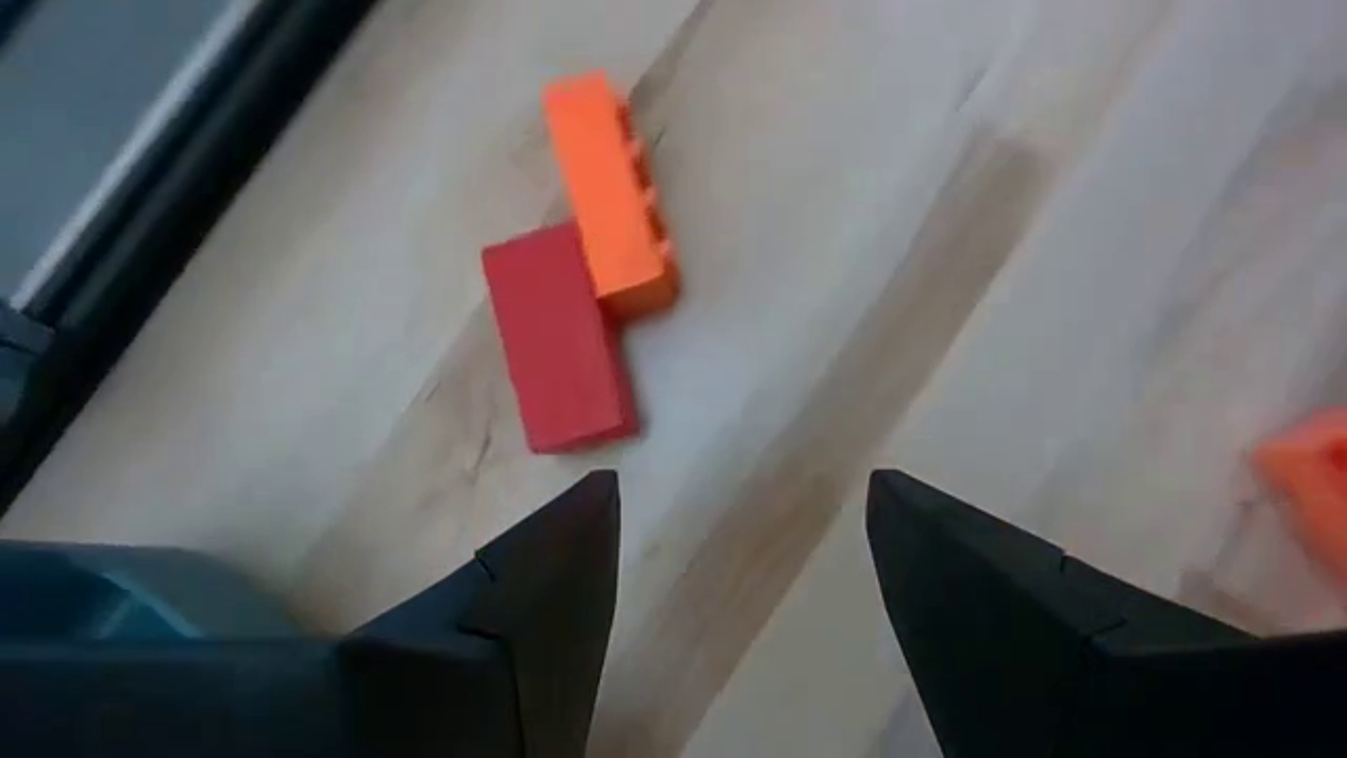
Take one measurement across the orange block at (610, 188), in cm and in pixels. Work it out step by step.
Actual size ≈ 7.0 cm
Edge pixels: (578, 77), (646, 314)
Apparent size = √((646 - 578)² + (314 - 77)²) = 247 px
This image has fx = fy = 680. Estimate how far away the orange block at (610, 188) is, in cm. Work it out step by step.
Distance from the camera = focal length × actual size / apparent size = 680 × 7.0 / 247 = 19.3 cm
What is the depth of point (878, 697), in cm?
20.0
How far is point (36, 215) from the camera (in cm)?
23.1
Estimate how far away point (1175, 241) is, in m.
0.207
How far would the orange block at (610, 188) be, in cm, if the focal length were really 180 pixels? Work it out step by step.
Distance from the camera = focal length × actual size / apparent size = 180 × 7.0 / 247 = 5.1 cm
